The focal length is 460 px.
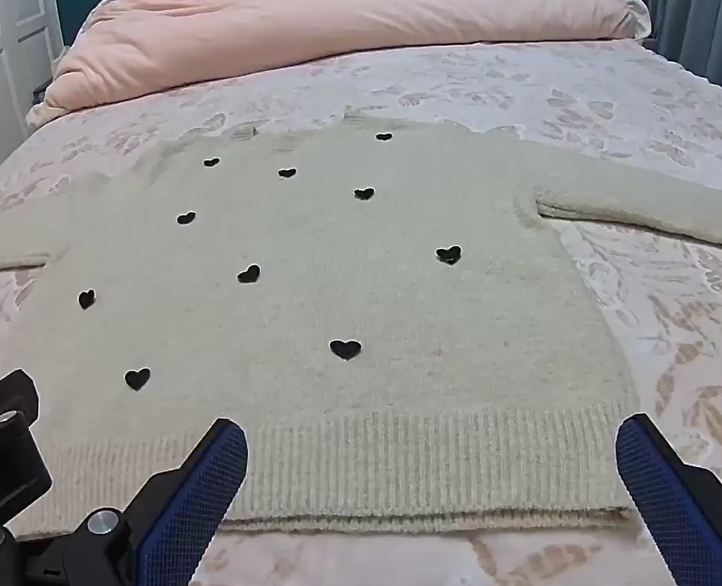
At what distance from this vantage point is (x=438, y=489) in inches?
8.97

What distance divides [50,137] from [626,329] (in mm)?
1092

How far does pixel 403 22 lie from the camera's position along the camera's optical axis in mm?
989

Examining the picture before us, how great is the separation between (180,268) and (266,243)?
3.27 inches

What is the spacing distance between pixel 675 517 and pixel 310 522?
19.9 cm

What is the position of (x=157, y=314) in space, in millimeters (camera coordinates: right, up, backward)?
(-167, -17, -352)

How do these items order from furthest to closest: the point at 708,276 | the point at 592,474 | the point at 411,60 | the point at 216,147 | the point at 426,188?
1. the point at 411,60
2. the point at 216,147
3. the point at 426,188
4. the point at 708,276
5. the point at 592,474

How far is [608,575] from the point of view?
0.613ft

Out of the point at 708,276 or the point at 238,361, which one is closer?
the point at 238,361

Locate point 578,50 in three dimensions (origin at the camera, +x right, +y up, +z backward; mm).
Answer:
(584, 691, -1060)

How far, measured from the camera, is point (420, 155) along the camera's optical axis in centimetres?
52.2

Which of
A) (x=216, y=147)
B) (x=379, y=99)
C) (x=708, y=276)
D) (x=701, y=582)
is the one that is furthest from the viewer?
(x=379, y=99)

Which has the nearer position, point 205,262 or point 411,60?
point 205,262

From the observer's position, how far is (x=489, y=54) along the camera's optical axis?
3.187 feet

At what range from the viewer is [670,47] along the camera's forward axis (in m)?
1.446

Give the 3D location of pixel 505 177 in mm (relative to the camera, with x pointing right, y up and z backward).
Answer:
(156, 128, -479)

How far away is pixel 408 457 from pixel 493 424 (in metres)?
0.053

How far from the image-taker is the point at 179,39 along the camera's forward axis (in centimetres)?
88.6

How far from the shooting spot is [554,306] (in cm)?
31.5

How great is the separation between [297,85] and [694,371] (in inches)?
31.73

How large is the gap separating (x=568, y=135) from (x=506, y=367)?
0.463 m

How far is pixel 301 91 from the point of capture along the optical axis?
2.585 feet

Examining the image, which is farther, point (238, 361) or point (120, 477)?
point (238, 361)
